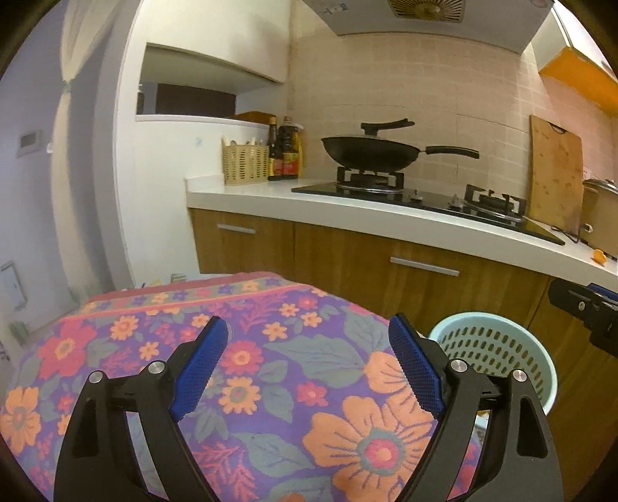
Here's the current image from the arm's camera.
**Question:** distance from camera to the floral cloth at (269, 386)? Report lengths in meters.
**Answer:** 0.200 m.

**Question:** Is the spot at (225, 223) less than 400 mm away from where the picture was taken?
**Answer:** No.

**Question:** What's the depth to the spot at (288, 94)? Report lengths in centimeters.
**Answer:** 98.6 cm.

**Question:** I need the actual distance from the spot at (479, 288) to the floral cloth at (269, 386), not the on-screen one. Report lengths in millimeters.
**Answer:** 429 mm.

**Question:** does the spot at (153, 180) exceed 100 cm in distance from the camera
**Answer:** No.

